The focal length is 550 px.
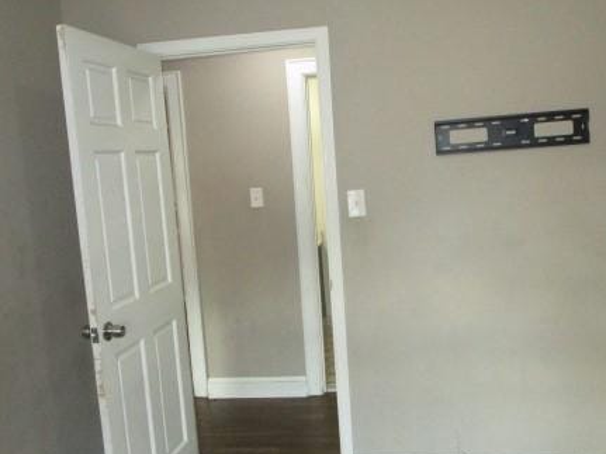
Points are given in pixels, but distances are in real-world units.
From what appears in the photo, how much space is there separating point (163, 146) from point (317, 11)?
0.92 metres

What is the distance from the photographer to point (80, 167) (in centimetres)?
197

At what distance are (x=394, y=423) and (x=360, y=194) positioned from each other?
3.53ft

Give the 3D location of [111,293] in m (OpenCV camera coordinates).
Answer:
(-0.71, 0.25, 2.10)

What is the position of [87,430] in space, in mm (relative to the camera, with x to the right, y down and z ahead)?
(-995, 946, 2586)

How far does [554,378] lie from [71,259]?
2232mm

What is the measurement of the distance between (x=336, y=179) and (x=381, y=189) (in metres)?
0.20

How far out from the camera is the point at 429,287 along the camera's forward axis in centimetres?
246

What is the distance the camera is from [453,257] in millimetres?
2437

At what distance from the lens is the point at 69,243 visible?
254 cm

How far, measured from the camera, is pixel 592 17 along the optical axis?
2.27 metres

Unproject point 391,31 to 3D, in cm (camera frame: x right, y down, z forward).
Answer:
(38, -84, 240)

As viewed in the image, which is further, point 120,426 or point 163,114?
point 163,114

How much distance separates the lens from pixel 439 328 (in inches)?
97.4

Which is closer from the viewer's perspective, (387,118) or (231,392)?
(387,118)

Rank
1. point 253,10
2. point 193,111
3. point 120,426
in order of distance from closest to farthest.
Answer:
point 120,426 < point 253,10 < point 193,111

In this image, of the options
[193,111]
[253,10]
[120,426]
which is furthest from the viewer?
[193,111]

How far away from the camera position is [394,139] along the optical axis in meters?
2.43

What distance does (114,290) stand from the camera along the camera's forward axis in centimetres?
212

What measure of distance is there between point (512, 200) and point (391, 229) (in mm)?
536

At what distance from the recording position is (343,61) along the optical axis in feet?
8.01

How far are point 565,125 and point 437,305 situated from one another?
0.94m
